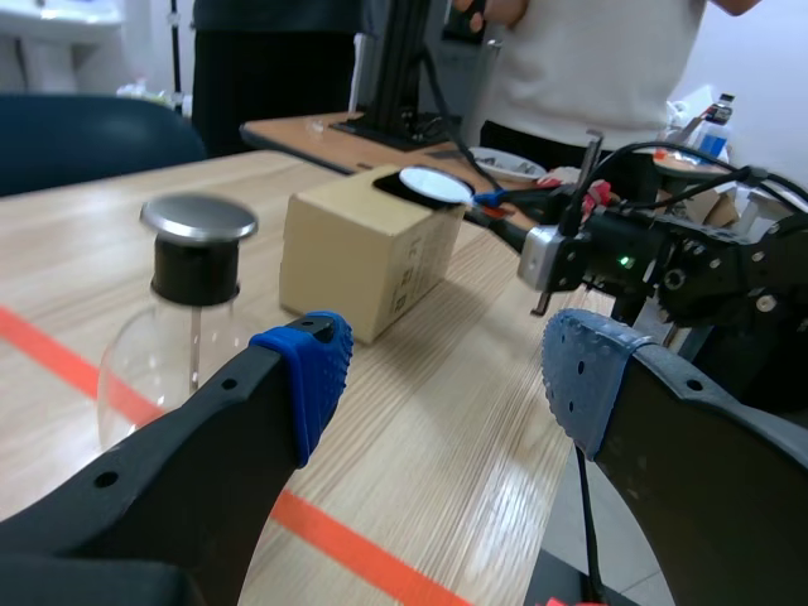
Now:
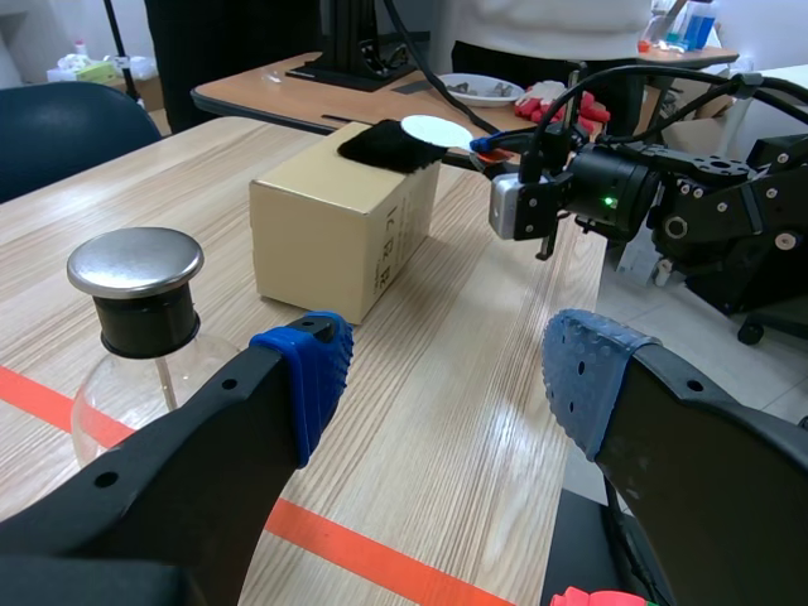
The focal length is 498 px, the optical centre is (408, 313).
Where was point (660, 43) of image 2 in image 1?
[675, 153]
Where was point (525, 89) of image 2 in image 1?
[548, 170]
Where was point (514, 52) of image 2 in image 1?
[541, 137]
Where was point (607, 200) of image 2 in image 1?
[623, 260]
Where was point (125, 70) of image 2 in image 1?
[178, 105]
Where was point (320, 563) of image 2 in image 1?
[306, 549]
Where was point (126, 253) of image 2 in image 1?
[192, 211]
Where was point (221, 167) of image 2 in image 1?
[259, 191]
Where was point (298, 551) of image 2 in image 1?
[286, 533]
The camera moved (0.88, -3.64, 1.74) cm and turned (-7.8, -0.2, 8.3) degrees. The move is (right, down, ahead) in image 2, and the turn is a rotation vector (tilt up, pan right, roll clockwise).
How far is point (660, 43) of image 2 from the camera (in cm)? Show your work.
In image 1: (675, 153)
Lens distortion: small
Corrected for the turn = (675, 153) rotated by (7.8, 0.2, -8.3) degrees = (661, 34)
Disparity in y = 34 - 43 = -9 px, too small to triangulate
Estimated depth ≈ 175.0 cm
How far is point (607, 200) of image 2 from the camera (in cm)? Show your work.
In image 1: (623, 260)
Lens distortion: small
Corrected for the turn = (623, 260) rotated by (7.8, 0.2, -8.3) degrees = (616, 158)
Disparity in y = 158 - 200 = -42 px
Pixels from centre = 158 - 313 = -155 px
Depth = (focal length * move down - pixels from centre * move ahead) / disparity = (498 * (-3.64) - (-155) * 1.74) / (-42) = (-1812.72 - (-269.7)) / (-42) = -1543.02 / (-42) = 36.7 cm
